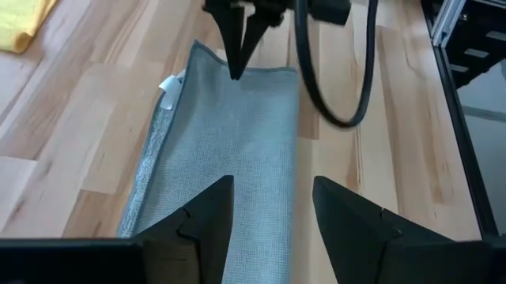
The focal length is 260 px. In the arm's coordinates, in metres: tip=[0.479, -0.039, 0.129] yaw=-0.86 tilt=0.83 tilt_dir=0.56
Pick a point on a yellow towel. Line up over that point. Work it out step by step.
Yellow towel: at (24, 13)
Spot straight below the gripper: (242, 233)
Error right in the picture ≈ -0.250 m
Error up in the picture ≈ 0.226 m
Picture right, in the arm's axes = (cos(yaw), sin(yaw)) = (cos(-0.86), sin(-0.86)) = (0.652, -0.758)
Picture up, in the arm's axes = (-sin(yaw), cos(yaw)) = (0.758, 0.652)
Move = error right × picture right + error up × picture up = -0.250 × (0.652, -0.758) + 0.226 × (0.758, 0.652) = (0.008, 0.337) m
New position = tip + move = (0.479, -0.039) + (0.008, 0.337) = (0.487, 0.298) m
Length of the move = √(0.008² + 0.337²) = 0.337 m
Lined up before moving (within 0.02 m)? 0.337 ≥ 0.02, so no
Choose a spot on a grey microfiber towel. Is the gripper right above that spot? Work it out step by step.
Grey microfiber towel: at (227, 133)
Spot straight below the gripper: (242, 233)
Error right in the picture ≈ -0.018 m
Error up in the picture ≈ 0.100 m
Picture right, in the arm's axes = (cos(yaw), sin(yaw)) = (cos(-0.86), sin(-0.86)) = (0.652, -0.758)
Picture up, in the arm's axes = (-sin(yaw), cos(yaw)) = (0.758, 0.652)
Move = error right × picture right + error up × picture up = -0.018 × (0.652, -0.758) + 0.100 × (0.758, 0.652) = (0.064, 0.079) m
New position = tip + move = (0.479, -0.039) + (0.064, 0.079) = (0.543, 0.040) m
Length of the move = √(0.064² + 0.079²) = 0.102 m
Lined up (within 0.02 m)? 0.102 ≥ 0.02, so no
